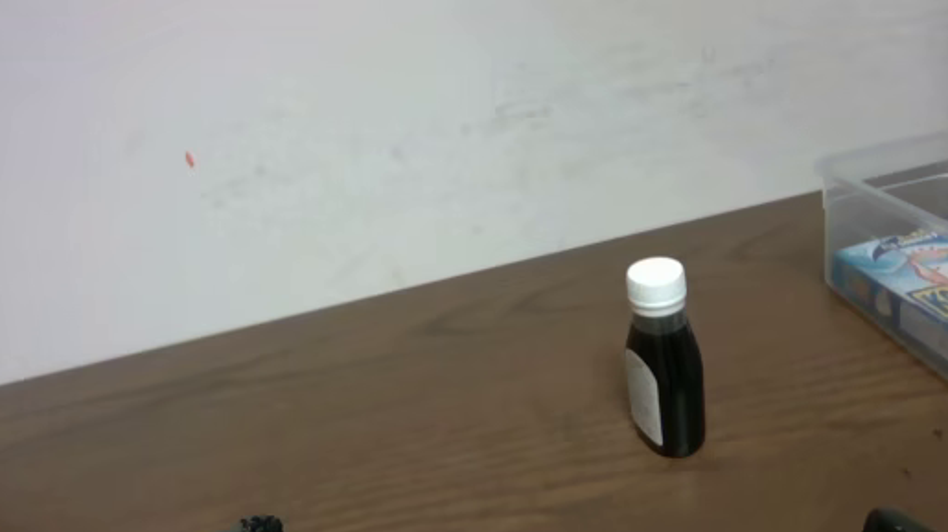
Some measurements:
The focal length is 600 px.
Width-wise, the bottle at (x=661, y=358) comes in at 3.9 cm.
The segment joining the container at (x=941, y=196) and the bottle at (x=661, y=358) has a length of 29.4 cm.
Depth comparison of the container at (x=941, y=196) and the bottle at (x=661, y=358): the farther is the container.
